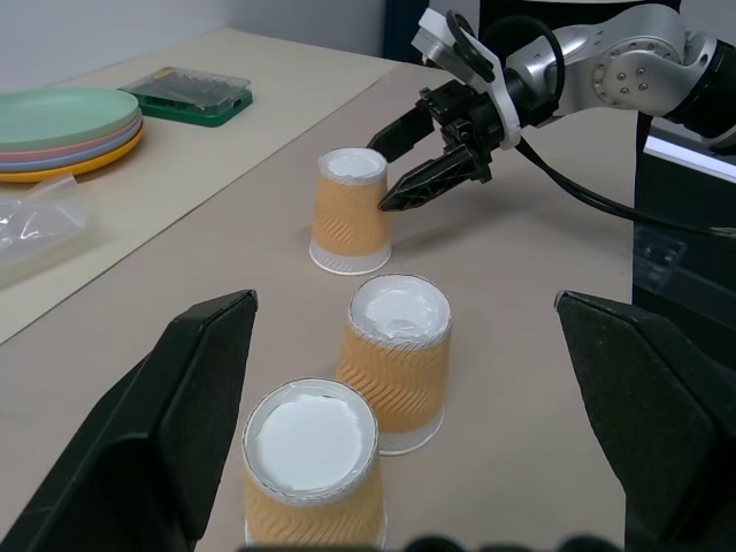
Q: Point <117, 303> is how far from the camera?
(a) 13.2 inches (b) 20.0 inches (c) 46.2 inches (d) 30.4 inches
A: a
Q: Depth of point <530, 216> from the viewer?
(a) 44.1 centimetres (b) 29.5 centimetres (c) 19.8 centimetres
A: a
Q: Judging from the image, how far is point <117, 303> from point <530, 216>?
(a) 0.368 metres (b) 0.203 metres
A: a
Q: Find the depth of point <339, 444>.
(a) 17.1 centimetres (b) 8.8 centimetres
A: a
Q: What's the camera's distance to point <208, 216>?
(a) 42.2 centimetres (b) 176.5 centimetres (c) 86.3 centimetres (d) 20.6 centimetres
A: a
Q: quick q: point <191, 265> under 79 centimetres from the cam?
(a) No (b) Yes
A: b
